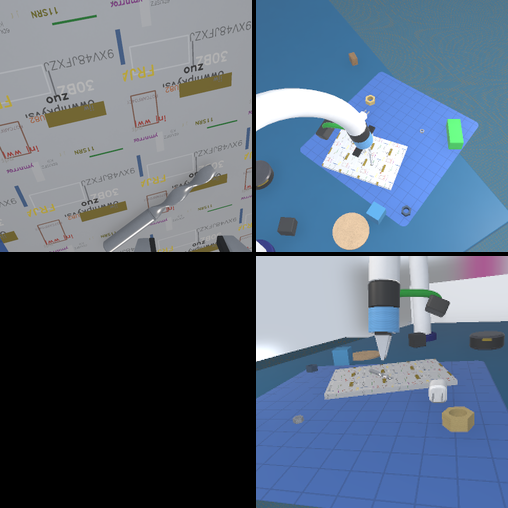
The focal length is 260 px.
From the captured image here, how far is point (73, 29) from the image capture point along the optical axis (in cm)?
9.6

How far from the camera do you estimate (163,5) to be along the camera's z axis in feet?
0.323

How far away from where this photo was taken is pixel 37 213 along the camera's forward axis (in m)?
0.133

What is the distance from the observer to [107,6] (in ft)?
0.312

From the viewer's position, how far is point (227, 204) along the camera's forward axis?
159 millimetres

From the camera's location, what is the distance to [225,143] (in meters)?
0.136

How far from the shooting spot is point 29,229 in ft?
0.448

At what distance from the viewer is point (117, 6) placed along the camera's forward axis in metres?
0.096

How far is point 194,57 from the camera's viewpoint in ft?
0.363

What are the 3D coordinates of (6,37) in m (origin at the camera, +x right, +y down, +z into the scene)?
(-0.043, -0.032, 0.093)

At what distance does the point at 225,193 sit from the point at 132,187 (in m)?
0.059

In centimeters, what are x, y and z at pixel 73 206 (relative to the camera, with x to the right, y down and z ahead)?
(-2.8, 4.3, 13.5)

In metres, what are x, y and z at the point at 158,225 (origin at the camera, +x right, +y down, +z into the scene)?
(0.020, 0.060, 0.155)

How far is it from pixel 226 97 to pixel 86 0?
7.7 centimetres
